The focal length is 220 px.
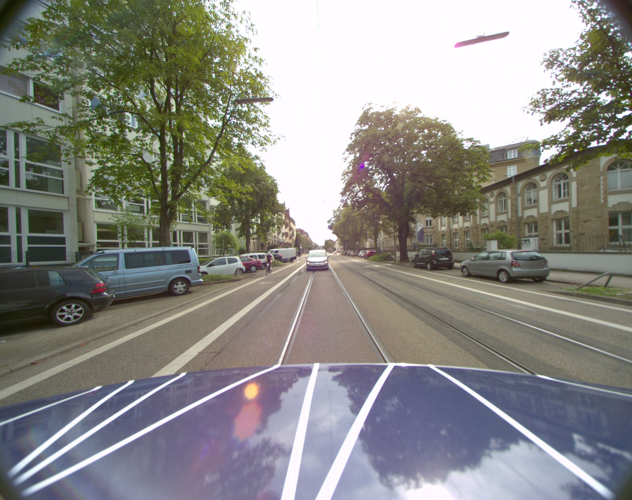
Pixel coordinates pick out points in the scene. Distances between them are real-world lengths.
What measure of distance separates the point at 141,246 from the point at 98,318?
829 inches

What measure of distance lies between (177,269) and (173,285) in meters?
0.61

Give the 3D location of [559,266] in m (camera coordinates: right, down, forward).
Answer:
(13.02, 0.77, 11.94)

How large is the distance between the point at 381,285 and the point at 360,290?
1512mm

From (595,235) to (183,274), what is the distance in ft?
83.9

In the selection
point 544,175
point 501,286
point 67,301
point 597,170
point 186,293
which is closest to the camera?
point 67,301

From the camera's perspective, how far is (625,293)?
7085mm

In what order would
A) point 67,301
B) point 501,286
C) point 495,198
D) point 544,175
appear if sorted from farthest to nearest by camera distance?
point 495,198 > point 544,175 > point 501,286 > point 67,301

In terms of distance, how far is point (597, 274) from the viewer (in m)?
10.3

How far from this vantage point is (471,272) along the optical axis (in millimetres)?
11718

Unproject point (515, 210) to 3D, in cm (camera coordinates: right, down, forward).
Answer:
(1904, -399, 2137)

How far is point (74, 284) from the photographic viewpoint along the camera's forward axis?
18.1 feet

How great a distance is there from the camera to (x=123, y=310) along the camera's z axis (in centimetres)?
738

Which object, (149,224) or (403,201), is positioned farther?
(403,201)

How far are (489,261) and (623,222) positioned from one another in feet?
45.9

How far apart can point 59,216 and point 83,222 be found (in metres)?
3.56

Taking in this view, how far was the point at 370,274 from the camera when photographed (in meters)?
15.0

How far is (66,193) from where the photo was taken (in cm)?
1237

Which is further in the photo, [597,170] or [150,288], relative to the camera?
[597,170]

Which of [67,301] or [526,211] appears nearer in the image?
[67,301]

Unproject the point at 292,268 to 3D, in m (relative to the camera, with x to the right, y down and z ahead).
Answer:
(-2.53, 1.63, 23.03)

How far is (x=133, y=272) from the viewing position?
7.93 meters

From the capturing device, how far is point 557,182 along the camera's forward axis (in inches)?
712
